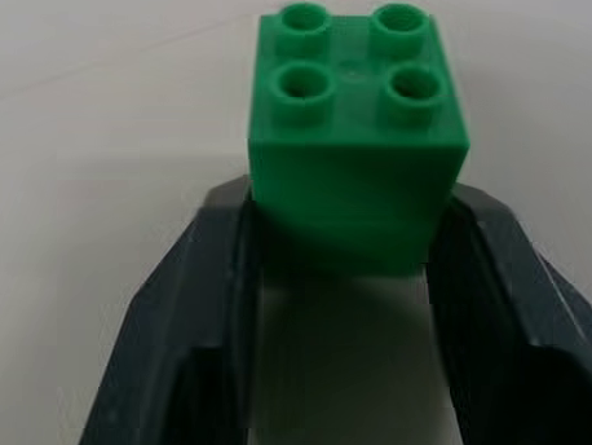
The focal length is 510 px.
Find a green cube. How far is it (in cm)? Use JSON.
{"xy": [358, 140], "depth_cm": 6.9}
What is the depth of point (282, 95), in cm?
7.1
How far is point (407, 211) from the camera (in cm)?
7.8
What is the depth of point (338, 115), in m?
0.072
